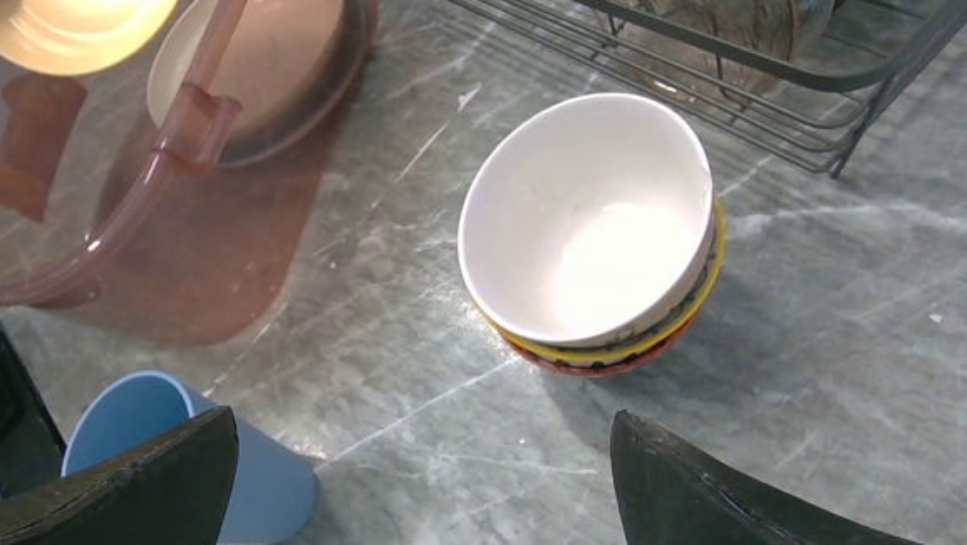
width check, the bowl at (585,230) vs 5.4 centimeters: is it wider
Yes.
